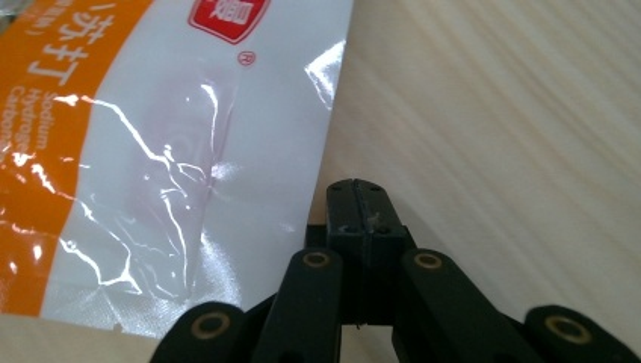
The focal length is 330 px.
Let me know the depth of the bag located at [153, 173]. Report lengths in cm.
around 11.9 cm
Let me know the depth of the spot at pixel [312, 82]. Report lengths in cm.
around 12.7 cm
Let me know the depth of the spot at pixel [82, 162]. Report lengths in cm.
around 11.7 cm
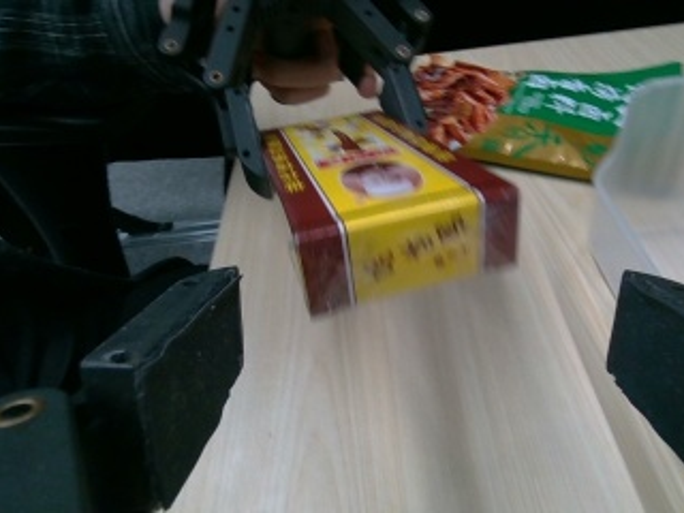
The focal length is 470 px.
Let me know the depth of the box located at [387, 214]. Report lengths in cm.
around 11.5 cm
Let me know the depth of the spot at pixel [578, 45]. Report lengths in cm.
around 46.0 cm
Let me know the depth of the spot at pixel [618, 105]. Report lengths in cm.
around 35.5 cm
